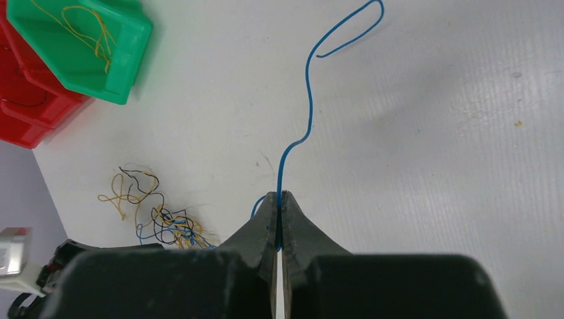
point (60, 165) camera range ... 0.591 m
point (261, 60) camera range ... 0.306 m
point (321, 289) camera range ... 0.031 m
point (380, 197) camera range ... 0.281 m
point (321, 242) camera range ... 0.081 m
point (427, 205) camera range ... 0.261 m
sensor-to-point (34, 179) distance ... 0.684 m
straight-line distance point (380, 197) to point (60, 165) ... 0.638 m
